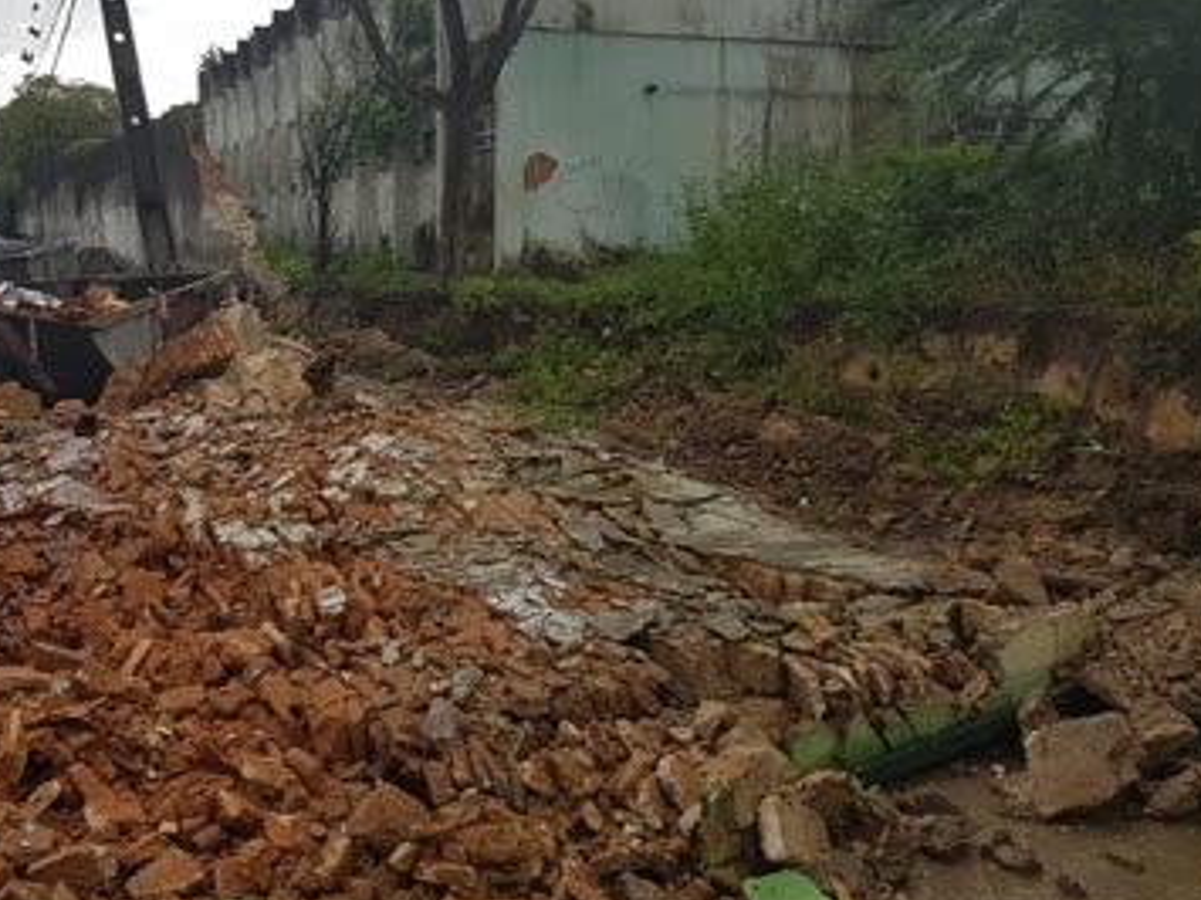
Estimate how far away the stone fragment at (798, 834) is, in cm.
368.2
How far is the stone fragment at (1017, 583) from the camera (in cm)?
528.5
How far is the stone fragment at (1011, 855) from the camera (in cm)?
385.5
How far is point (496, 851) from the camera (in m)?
3.441
